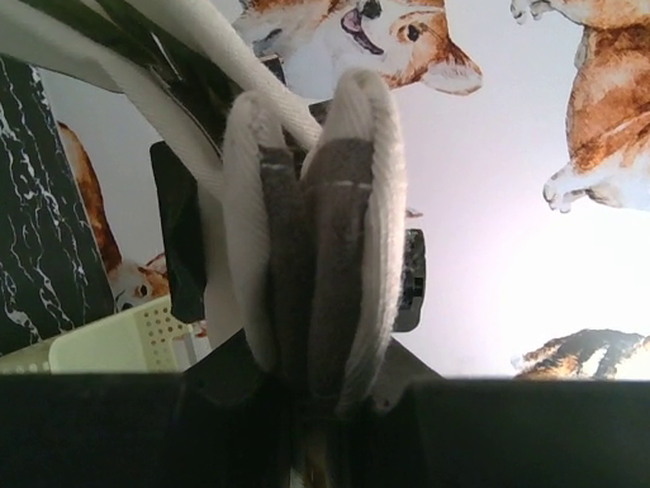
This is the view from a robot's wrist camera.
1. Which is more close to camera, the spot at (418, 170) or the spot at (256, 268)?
The spot at (256, 268)
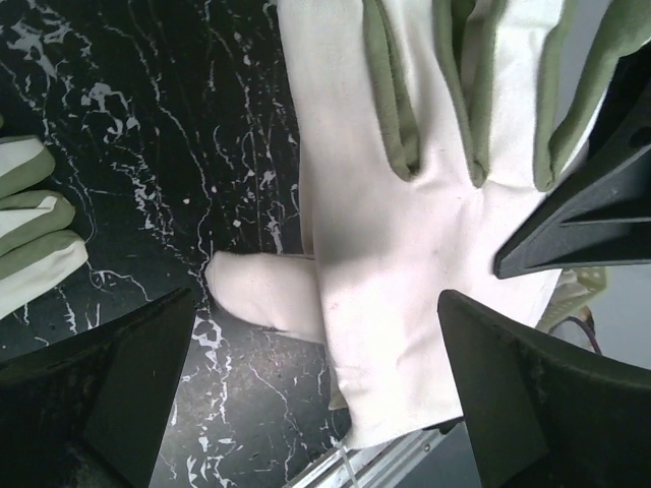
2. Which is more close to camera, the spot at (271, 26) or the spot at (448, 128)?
The spot at (448, 128)
